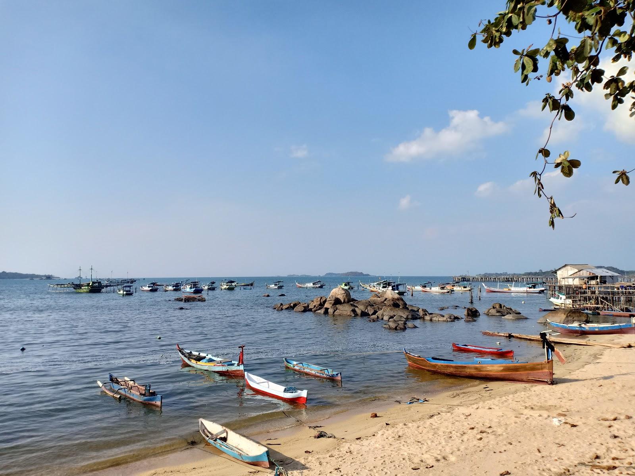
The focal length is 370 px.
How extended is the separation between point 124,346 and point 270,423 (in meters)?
24.3

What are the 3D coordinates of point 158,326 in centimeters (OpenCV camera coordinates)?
(-2018, 1123, 4734)

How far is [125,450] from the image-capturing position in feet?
46.1

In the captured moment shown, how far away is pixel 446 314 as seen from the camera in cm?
5338

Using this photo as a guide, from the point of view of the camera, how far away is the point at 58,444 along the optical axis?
48.3 feet

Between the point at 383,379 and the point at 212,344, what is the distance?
61.0ft

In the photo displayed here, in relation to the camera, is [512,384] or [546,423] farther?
[512,384]

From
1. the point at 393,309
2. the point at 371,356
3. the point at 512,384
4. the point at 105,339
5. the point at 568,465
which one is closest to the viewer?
the point at 568,465

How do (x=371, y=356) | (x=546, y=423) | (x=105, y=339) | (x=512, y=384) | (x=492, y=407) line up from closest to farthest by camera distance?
1. (x=546, y=423)
2. (x=492, y=407)
3. (x=512, y=384)
4. (x=371, y=356)
5. (x=105, y=339)

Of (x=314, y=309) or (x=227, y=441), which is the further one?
(x=314, y=309)

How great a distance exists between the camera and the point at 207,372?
24.4m

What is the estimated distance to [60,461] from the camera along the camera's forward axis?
13508 mm

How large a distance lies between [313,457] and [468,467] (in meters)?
4.79

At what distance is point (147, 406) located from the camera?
1830 centimetres

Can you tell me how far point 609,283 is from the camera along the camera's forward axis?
57281mm

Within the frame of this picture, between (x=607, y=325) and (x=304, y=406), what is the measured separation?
31.2m

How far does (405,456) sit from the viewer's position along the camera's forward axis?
11.3m

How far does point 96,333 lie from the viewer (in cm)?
4244

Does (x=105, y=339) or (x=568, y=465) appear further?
(x=105, y=339)

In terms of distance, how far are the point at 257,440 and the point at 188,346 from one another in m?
22.2

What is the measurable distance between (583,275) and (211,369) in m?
59.7

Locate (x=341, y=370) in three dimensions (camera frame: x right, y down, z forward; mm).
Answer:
(1639, 9033, 25516)

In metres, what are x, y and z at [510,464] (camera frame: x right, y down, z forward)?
(5.23, 6.15, 10.13)
